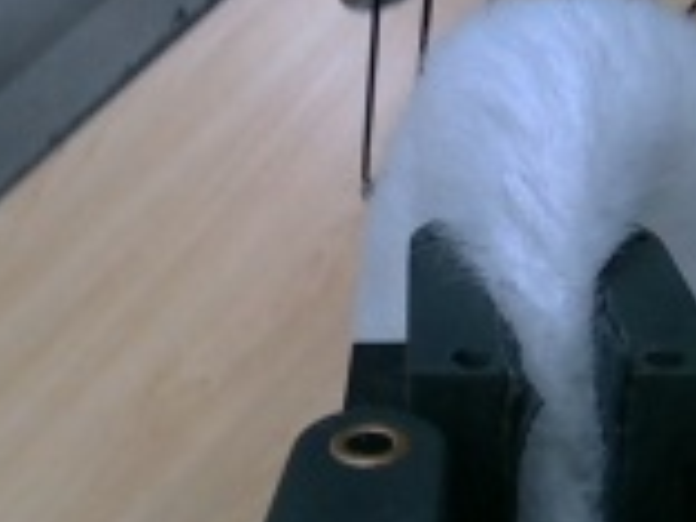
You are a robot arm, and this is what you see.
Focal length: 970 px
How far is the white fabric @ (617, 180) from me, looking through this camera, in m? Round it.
Maybe 0.10 meters.
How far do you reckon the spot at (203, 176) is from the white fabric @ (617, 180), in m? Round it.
Just about 0.40 meters.
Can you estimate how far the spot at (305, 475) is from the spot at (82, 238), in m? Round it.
Roughly 0.44 meters.
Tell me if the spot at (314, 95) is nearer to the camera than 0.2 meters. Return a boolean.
false
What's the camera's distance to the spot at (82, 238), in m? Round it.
Its depth is about 0.49 meters.
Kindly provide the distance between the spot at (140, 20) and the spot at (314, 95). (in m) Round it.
About 1.25 meters, straight-line.
